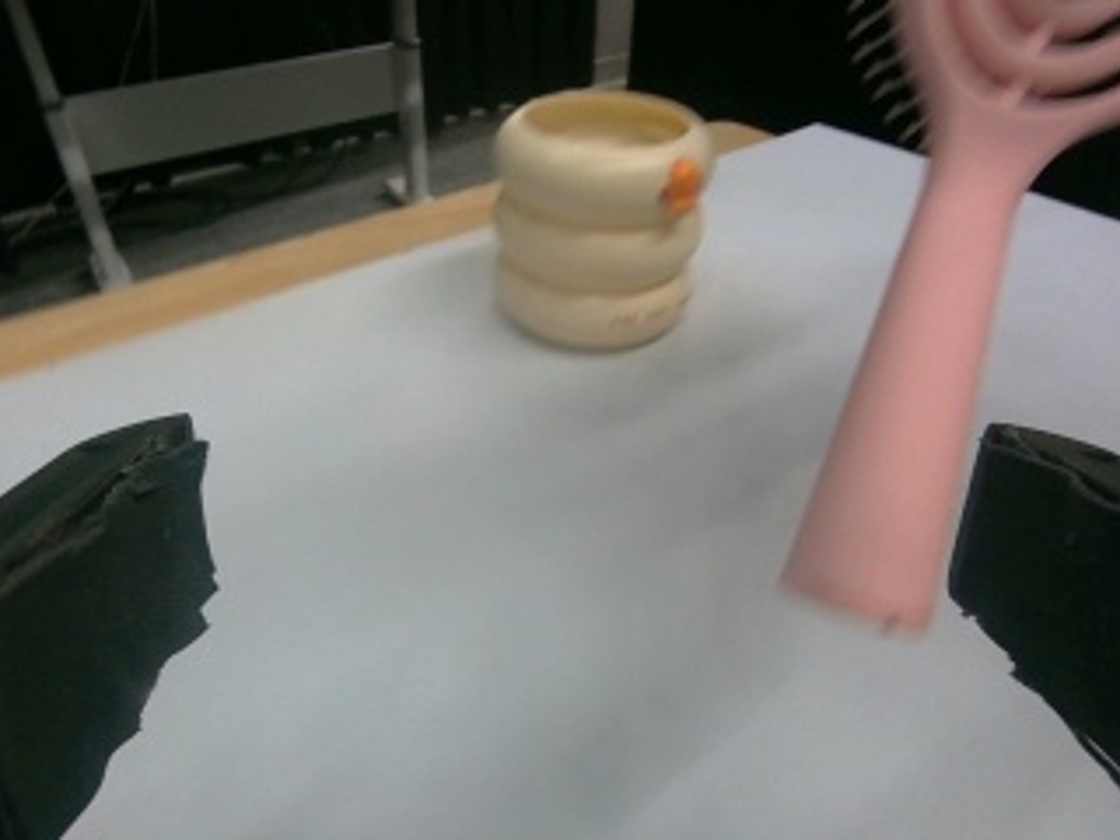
Input: Which should a helper touch first if told to work through the objects from left to right in this photo, the cup at <600, 222> or the brush handle at <911, 404>?
Output: the cup
Input: Which direction should the cup at <600, 222> be pushed, toward the camera or away from the camera, so it ends up the same distance from the lens as the brush handle at <911, 404>?
Output: toward the camera
Input: In a mirrored copy of the camera image, which side of the cup at <600, 222> would the brush handle at <911, 404> appear on: left or right?
Output: left
